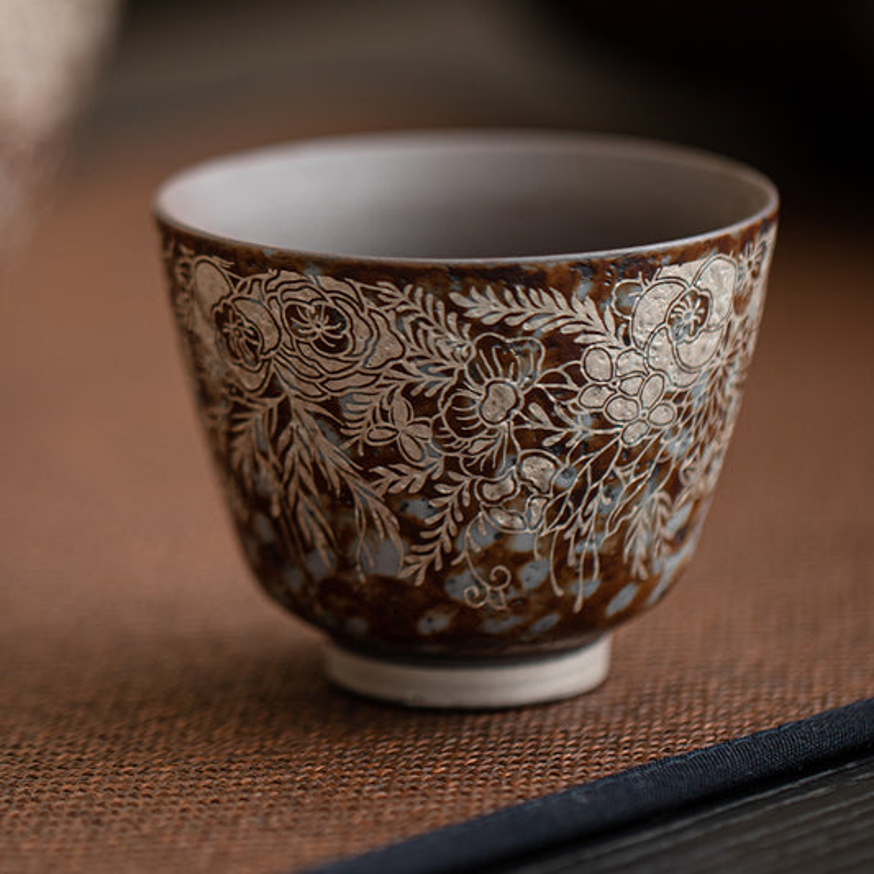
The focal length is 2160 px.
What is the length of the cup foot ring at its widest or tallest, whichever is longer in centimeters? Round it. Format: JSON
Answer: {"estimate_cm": 3}
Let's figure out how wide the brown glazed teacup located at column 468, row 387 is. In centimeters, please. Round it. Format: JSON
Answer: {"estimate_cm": 6}
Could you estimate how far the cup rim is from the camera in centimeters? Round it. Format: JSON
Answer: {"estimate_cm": 28}
